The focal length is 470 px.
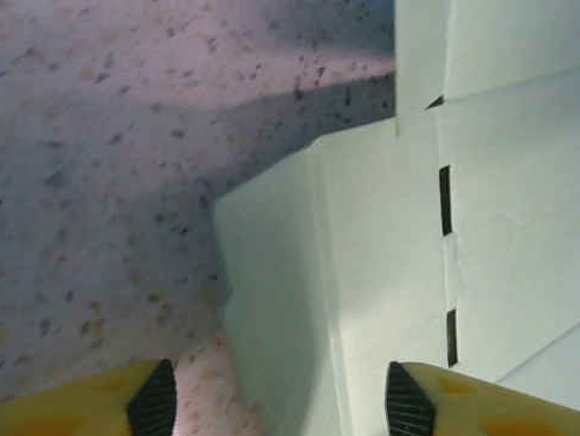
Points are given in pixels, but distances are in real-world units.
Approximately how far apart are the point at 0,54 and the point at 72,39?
1.4cm

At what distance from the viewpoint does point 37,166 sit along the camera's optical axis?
0.303 ft

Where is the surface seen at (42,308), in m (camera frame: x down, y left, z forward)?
(0.018, 0.050, 0.094)

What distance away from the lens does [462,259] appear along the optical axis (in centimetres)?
15.3

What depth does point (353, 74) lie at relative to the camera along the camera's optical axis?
0.430ft

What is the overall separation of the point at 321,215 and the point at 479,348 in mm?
81

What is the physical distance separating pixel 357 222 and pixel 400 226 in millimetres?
15

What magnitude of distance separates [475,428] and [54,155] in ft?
0.294

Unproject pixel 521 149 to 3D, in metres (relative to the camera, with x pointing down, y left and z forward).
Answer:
(-0.023, -0.078, 0.160)

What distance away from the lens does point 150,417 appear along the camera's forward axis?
0.255 feet

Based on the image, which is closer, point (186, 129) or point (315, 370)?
point (186, 129)

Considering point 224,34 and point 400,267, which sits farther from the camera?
point 400,267

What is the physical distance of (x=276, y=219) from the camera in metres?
0.119

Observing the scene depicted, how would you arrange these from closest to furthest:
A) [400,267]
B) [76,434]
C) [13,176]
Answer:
1. [76,434]
2. [13,176]
3. [400,267]

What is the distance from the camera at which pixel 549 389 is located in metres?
0.184

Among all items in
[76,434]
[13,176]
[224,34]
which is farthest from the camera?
[224,34]

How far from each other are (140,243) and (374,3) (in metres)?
0.093

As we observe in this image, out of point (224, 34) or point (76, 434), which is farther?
point (224, 34)

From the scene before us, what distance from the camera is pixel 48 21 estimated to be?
92 mm

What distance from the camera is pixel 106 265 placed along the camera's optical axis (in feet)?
0.328

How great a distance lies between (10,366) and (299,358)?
6.8 cm

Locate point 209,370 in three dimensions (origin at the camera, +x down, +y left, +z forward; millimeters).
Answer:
(37, 20, 113)

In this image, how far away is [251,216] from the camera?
0.116 m
